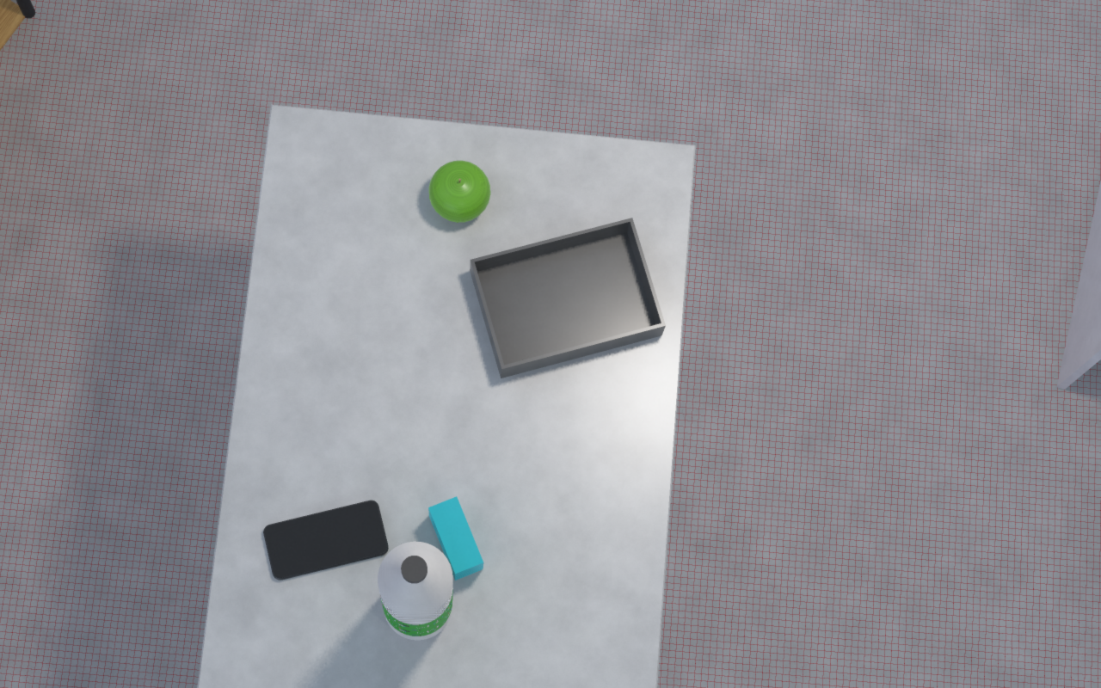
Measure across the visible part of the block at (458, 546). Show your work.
Real span ≈ 9.8 cm
Opposite edges: (441, 502), (470, 574)
Apparent span = √((470 - 441)² + (574 - 502)²) = 78 px
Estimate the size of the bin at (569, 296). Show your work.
Real span ≈ 22.7 cm
Opposite edges: (483, 319), (650, 275)
Apparent span = √((650 - 483)² + (319 - 275)²) = 173 px
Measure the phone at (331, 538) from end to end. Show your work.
Real span ≈ 15.0 cm
Opposite edges: (268, 554), (383, 526)
Apparent span = √((383 - 268)² + (554 - 526)²) = 118 px
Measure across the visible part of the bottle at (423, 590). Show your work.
Real span ≈ 8.4 cm
Opposite edges: (379, 590), (452, 590)
Apparent span = 452 - 379 = 73 px
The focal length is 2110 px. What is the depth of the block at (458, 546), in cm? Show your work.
Distance = focal length × real span / apparent span = 2110 × 9.8 / 78 = 265.1 cm
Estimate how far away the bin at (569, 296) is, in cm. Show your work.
Distance = focal length × real span / apparent span = 2110 × 22.7 / 173 = 276.9 cm
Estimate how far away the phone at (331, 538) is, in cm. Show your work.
Distance = focal length × real span / apparent span = 2110 × 15.0 / 118 = 268.2 cm
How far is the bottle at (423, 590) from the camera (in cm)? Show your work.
Distance = focal length × real span / apparent span = 2110 × 8.4 / 73 = 242.8 cm
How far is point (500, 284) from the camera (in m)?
2.80
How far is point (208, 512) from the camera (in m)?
3.38
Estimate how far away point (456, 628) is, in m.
2.69
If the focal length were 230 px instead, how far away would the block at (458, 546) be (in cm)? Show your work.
Distance = focal length × real span / apparent span = 230 × 9.8 / 78 = 28.9 cm
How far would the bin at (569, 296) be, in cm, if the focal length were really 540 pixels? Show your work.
Distance = focal length × real span / apparent span = 540 × 22.7 / 173 = 70.9 cm
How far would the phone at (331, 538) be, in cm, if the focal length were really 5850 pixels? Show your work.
Distance = focal length × real span / apparent span = 5850 × 15.0 / 118 = 743.6 cm
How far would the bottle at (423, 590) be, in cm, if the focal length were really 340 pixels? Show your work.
Distance = focal length × real span / apparent span = 340 × 8.4 / 73 = 39.1 cm
